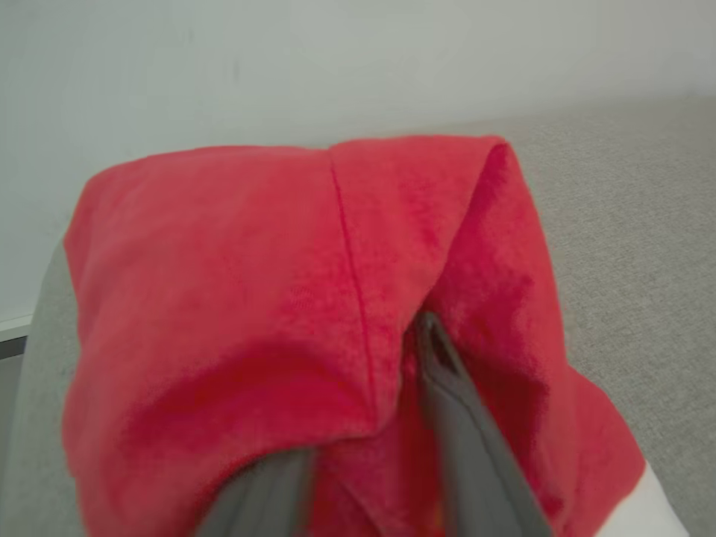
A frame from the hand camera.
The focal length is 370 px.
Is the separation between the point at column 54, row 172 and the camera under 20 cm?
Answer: no
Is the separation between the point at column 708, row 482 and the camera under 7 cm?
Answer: no
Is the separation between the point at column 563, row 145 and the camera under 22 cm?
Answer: no
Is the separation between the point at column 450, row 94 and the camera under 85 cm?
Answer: yes
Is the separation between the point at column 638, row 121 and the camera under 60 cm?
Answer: yes
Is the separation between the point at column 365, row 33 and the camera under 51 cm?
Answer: yes
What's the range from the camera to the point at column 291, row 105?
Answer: Close to 38.0 cm.
